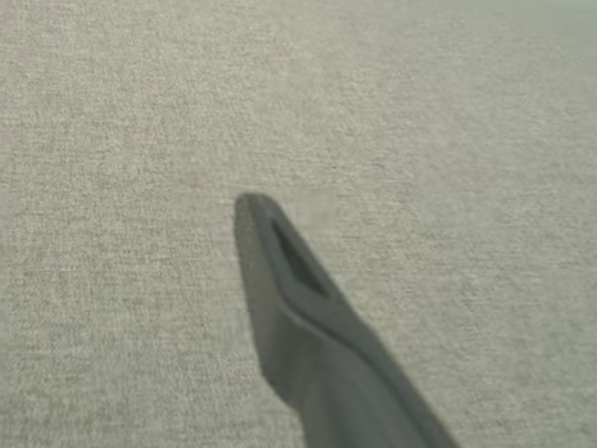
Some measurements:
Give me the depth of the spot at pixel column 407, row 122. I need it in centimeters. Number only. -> 29.4
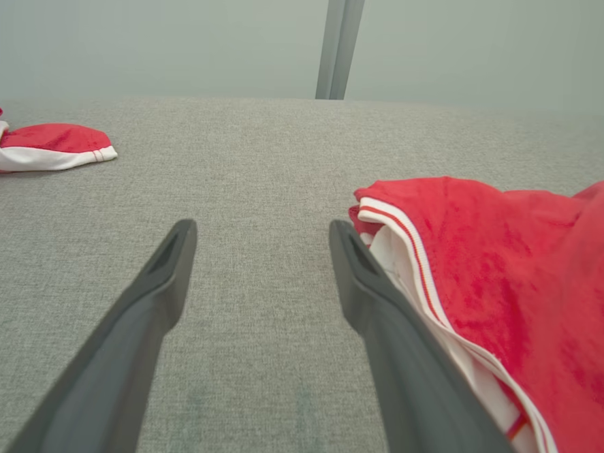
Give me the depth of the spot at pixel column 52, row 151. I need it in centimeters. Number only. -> 22.0
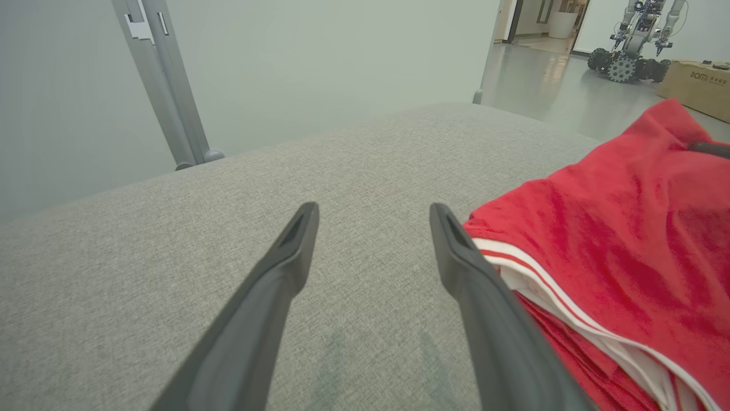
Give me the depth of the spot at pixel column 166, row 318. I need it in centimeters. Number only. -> 13.9
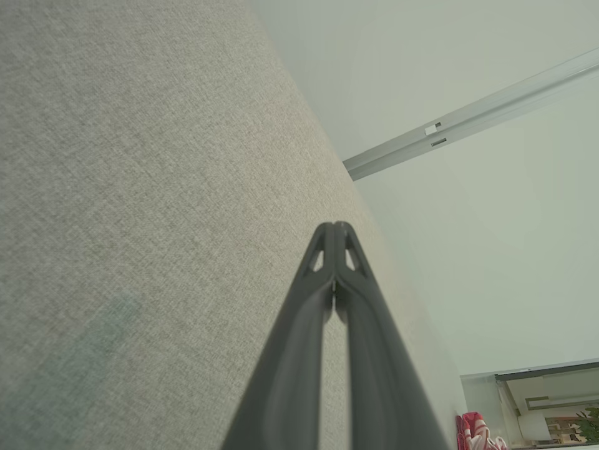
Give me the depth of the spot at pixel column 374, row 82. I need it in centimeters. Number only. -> 58.6
